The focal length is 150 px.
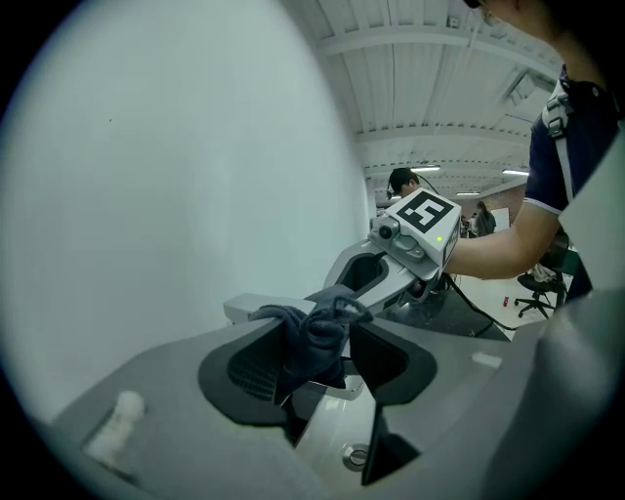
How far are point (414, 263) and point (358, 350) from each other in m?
0.124

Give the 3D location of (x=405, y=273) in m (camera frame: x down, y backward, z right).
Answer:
(0.030, -0.150, 0.103)

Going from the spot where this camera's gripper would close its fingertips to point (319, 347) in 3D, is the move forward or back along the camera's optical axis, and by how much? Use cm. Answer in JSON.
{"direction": "back", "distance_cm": 2.7}

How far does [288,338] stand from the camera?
0.084m

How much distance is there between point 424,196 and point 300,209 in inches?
11.93

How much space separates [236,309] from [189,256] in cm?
8.7

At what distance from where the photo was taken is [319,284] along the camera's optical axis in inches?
19.92

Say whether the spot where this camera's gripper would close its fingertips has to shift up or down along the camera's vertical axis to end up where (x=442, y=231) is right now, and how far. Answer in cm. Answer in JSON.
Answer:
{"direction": "up", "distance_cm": 7.0}

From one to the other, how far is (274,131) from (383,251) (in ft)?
1.163

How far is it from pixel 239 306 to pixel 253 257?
11.6cm

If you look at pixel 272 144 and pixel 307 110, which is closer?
pixel 272 144

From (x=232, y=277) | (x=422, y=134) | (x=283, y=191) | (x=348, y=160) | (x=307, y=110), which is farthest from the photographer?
(x=422, y=134)

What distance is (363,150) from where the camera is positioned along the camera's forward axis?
2741mm

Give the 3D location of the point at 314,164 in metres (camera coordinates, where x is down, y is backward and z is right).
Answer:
(-0.314, -0.512, 0.003)

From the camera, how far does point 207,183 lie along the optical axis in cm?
16.3

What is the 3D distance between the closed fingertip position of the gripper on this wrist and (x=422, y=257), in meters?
0.127

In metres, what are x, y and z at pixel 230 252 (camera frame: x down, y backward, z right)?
(0.007, -0.200, -0.123)

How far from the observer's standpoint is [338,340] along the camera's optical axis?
86 mm

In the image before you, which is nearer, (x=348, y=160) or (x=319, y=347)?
(x=319, y=347)

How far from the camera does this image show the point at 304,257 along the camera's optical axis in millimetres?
409

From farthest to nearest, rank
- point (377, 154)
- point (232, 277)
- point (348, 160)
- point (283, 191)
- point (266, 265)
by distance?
point (377, 154), point (348, 160), point (283, 191), point (266, 265), point (232, 277)

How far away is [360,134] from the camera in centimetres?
217.3

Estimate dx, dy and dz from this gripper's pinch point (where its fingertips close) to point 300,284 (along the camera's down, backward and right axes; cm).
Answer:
(4.6, -27.3, -4.5)

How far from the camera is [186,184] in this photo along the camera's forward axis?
0.446 ft

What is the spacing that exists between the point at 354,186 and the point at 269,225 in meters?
1.443

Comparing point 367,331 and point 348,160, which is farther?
point 348,160

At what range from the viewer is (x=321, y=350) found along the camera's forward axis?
0.273ft
